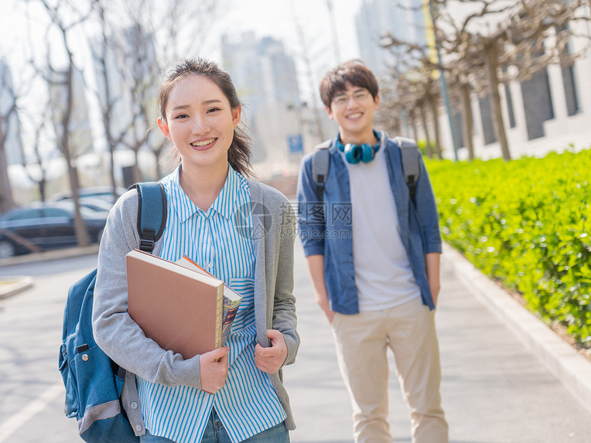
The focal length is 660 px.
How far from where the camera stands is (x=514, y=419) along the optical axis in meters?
3.88

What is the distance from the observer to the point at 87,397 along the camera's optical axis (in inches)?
74.5

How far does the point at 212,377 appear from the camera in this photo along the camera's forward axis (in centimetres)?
176

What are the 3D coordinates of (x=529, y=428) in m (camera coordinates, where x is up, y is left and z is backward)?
(-1.17, -1.32, -3.72)

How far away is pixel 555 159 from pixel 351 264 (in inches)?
218

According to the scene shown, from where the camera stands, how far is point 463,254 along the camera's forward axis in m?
9.59

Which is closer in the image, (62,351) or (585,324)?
(62,351)

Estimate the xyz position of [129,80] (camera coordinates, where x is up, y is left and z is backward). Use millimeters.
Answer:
(5868, 6878, -27226)

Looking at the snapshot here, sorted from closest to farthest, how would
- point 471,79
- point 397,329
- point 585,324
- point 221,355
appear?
1. point 221,355
2. point 397,329
3. point 585,324
4. point 471,79

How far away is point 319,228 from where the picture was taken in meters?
3.23

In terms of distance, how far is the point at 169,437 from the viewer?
1.88m

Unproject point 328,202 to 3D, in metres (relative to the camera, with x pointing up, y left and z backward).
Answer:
(0.09, -0.16, -3.20)

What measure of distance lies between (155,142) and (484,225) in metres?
34.5

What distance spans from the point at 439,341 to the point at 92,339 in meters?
4.26

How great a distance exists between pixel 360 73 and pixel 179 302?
193cm

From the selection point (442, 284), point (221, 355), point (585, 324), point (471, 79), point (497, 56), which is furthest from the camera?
point (471, 79)

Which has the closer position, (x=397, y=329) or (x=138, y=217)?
(x=138, y=217)

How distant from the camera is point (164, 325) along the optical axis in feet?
5.99

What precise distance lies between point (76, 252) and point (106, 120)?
18.0ft

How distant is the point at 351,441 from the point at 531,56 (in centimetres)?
1777

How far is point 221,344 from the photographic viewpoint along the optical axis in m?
1.80

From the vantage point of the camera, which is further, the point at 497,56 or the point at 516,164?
the point at 497,56

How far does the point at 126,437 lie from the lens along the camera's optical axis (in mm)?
1933
